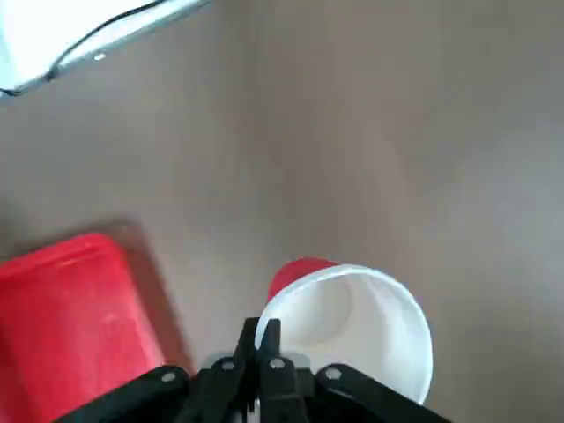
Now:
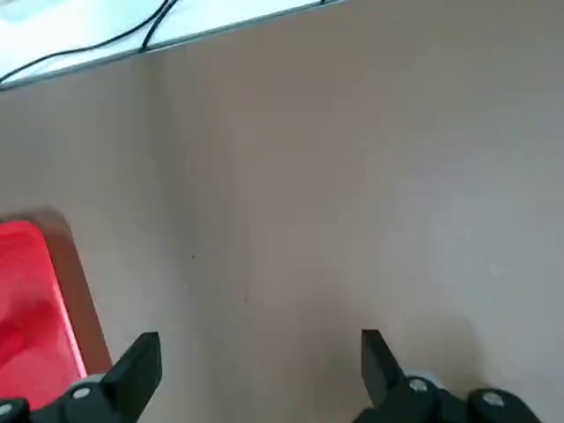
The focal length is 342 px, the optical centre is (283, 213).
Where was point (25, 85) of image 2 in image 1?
[79, 62]
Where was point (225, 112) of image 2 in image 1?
[338, 57]
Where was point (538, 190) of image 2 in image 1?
out of view
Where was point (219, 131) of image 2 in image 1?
[332, 85]
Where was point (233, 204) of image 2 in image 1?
[358, 185]
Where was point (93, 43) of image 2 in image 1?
out of view
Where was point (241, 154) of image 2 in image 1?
[366, 114]
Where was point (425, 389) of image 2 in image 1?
on the gripper
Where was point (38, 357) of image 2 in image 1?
hidden
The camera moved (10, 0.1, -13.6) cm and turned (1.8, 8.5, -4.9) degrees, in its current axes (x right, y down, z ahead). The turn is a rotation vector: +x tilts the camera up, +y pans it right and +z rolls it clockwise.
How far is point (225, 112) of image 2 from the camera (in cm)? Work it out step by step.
Match in image 1: (338, 57)
Lens distortion: small
With the camera's turn undone = (338, 57) rotated by (-1.8, -8.5, 4.9) degrees = (299, 75)
Parallax in x = 299 - 225 = 74 px
Pixels from centre = 299 - 283 = 16 px
Depth = (focal length * move right - pixels from centre * move ahead) / parallax = (342 * 10 - 16 * (-13.6)) / 74 = (3420 - (-217.6)) / 74 = 3637.6 / 74 = 49.2 cm
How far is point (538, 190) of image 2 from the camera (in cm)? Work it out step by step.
Match in image 1: out of view, so can't triangulate
Depth by eye ≈ 49.1 cm
